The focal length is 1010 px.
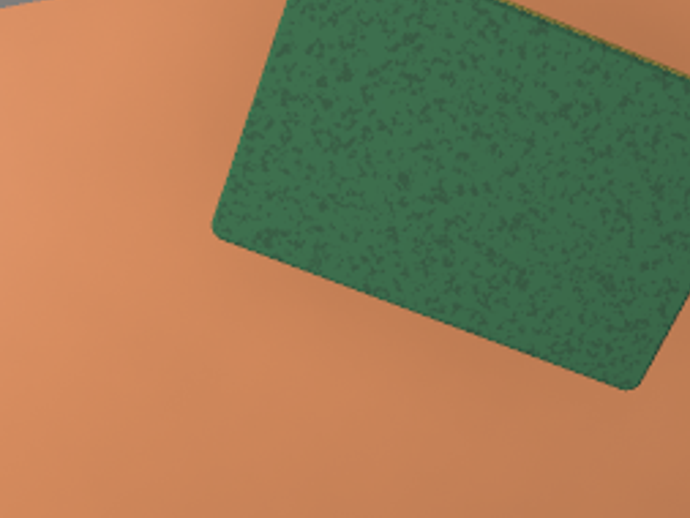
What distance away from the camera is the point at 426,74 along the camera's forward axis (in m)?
0.212

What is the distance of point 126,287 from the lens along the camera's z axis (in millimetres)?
268

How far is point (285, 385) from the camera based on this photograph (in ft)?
0.901

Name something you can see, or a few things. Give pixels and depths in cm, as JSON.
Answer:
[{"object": "sponge", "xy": [484, 162], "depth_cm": 21.7}]

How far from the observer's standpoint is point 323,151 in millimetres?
218

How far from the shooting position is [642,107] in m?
0.212

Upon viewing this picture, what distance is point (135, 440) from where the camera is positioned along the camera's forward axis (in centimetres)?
28.2

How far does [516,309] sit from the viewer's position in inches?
8.92
